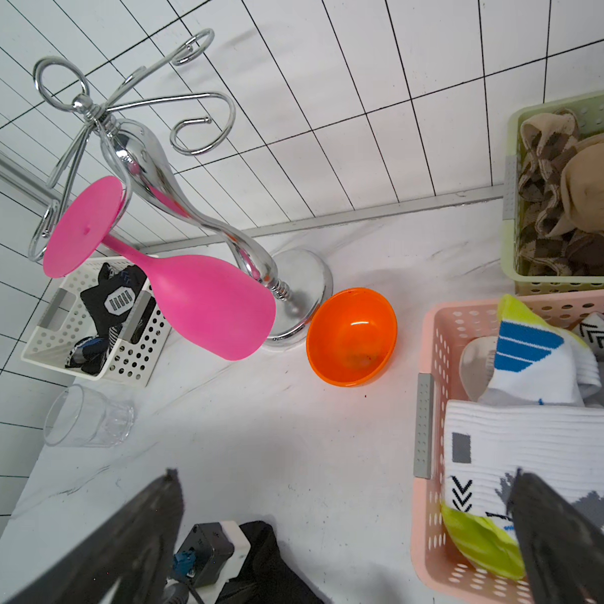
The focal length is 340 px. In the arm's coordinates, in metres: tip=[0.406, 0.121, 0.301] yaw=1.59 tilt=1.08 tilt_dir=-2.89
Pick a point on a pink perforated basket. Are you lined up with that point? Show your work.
Pink perforated basket: at (442, 348)
Where the gripper would land if lowered straight down: (456, 523)
Offset right in the image ≈ 0.011 m (as if seen from straight overhead; perspective puts the point's pixel left of the landing spot)
Offset up in the image ≈ 0.139 m
Image right, in the arm's axes = (cos(yaw), sin(yaw)) = (cos(1.59), sin(1.59)) = (-0.019, 1.000)
Image up, in the arm's axes = (-sin(yaw), cos(yaw)) = (-1.000, -0.019)
Move = offset right × image right + offset up × image up = 0.011 × (-0.019, 1.000) + 0.139 × (-1.000, -0.019) = (-0.139, 0.008) m
Target = tip + move = (0.406, 0.121) + (-0.139, 0.008) = (0.267, 0.129) m
Distance to move = √((-0.139)² + 0.008²) = 0.139 m
Lined up (within 0.02 m)? 0.139 ≥ 0.02, so no
